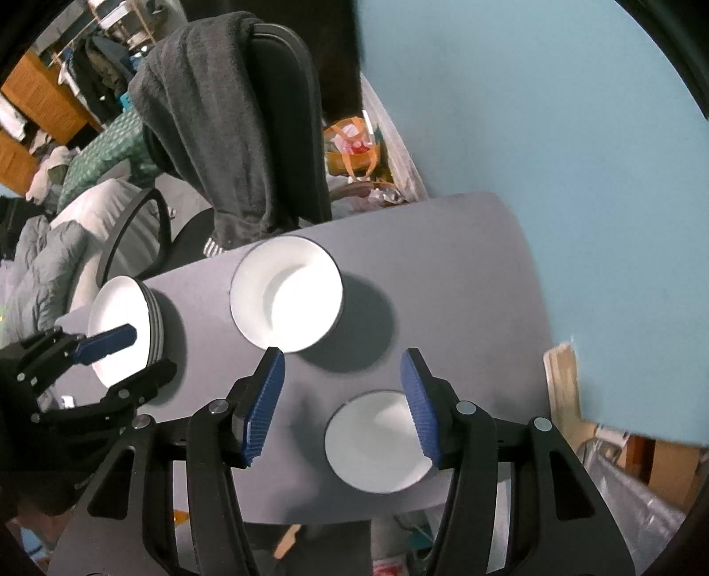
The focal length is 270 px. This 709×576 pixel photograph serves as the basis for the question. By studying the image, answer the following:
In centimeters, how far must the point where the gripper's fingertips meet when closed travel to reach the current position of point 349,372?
16.4

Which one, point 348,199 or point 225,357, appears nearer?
point 225,357

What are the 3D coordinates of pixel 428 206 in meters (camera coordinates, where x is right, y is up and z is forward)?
(0.102, 0.100, 0.315)

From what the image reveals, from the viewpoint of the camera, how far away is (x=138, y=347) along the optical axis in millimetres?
309

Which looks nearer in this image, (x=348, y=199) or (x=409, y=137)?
(x=409, y=137)

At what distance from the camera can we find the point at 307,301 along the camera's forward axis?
29.0 centimetres

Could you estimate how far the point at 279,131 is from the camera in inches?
12.17

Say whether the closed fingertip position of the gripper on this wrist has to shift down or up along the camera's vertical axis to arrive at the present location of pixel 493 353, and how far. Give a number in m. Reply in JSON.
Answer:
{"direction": "down", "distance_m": 0.038}

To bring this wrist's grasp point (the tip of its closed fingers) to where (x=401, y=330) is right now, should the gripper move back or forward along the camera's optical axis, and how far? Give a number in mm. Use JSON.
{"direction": "forward", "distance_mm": 159}

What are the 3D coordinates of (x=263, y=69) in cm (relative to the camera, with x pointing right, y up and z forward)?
(-9.7, 25.9, 23.6)

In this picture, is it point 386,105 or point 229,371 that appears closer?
point 229,371

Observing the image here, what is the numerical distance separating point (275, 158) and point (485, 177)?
0.31m

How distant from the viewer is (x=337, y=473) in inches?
8.33

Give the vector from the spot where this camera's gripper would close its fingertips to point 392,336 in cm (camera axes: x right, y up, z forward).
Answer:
(5.0, -1.5, 15.9)

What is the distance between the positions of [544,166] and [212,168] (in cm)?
49.4

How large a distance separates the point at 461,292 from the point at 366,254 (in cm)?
11.8

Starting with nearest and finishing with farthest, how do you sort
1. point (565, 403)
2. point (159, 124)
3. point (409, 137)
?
point (565, 403) → point (159, 124) → point (409, 137)

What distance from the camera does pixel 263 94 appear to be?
26.8 centimetres

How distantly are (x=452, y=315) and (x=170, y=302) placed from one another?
0.36 m

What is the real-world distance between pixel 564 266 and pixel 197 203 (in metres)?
1.35

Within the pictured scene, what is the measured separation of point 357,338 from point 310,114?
0.25 metres

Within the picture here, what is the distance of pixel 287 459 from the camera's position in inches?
10.48

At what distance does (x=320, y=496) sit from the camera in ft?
0.82

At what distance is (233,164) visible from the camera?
15.25 inches

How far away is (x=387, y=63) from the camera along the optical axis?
493 mm

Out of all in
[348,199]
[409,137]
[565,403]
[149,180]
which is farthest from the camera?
[149,180]

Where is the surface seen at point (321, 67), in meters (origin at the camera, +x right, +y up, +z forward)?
(-0.080, 0.740, 0.694)
